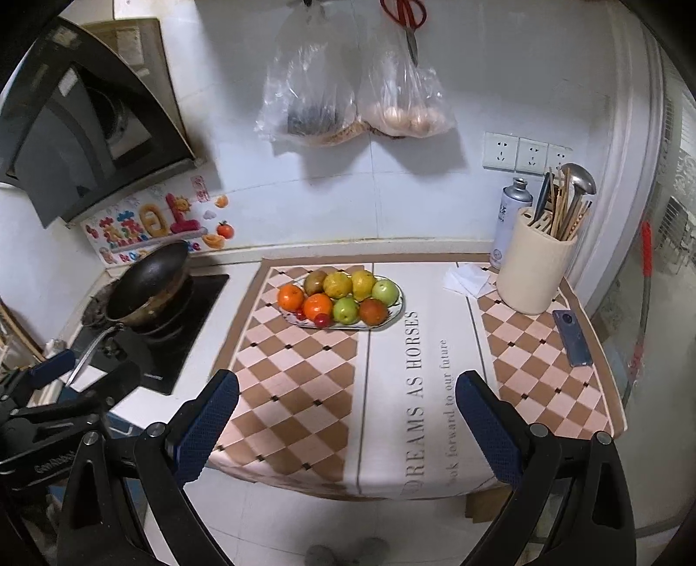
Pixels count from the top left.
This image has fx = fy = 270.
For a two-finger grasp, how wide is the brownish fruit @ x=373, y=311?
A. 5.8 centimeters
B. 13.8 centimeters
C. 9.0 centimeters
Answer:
A.
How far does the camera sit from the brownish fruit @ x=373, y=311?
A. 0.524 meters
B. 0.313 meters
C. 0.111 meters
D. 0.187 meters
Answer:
A.
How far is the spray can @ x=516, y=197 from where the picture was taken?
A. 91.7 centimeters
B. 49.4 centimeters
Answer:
B.
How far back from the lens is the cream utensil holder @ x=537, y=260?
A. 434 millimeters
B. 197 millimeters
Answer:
A.
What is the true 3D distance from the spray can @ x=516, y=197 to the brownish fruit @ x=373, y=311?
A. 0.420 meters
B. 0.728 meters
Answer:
A.
